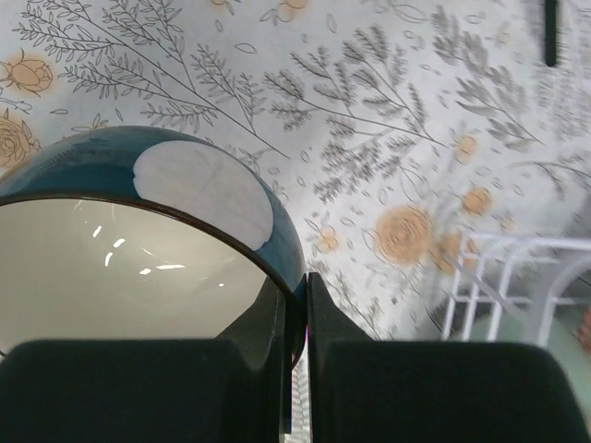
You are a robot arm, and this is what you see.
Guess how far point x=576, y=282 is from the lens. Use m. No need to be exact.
0.29 m or so.
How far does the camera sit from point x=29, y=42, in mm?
It's roughly 208 mm from the lens.
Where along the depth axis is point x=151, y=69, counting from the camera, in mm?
218 mm, roughly.
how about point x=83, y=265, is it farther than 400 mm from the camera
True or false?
False
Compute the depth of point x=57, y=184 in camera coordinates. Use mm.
Close to 98 mm.
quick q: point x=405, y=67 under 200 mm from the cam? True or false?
False
